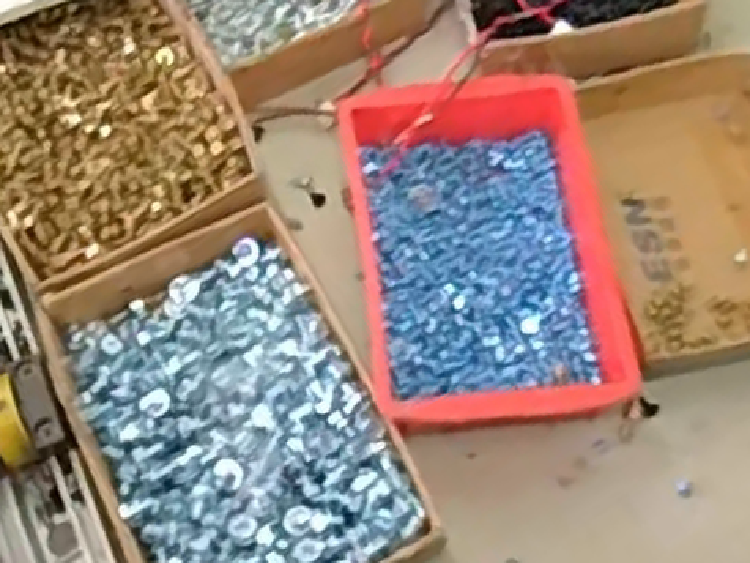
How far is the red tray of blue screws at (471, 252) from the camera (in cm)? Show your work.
Endpoints: (471, 77), (521, 421)
Real span: about 19.5 cm
Apparent span = sqrt((521 - 471)^2 + (421 - 77)^2) = 348 px
Focal length: about 1160 px
Depth = focal length * real span / apparent span = 1160 * 19.5 / 348 = 65.0 cm
